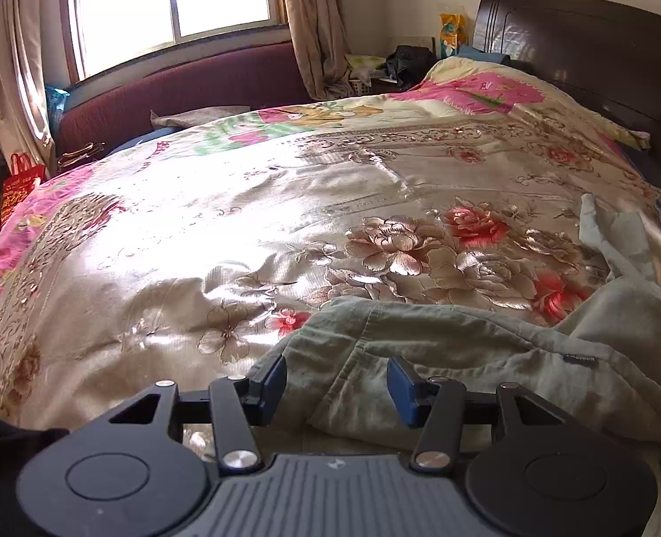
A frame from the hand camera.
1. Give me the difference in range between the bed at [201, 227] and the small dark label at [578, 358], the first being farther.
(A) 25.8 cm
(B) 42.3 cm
A
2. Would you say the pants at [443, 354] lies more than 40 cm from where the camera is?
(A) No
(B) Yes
A
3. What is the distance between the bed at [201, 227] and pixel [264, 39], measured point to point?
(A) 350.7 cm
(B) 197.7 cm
B
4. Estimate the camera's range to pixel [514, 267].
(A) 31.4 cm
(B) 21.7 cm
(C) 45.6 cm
A
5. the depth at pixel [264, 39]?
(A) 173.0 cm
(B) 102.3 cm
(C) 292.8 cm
A
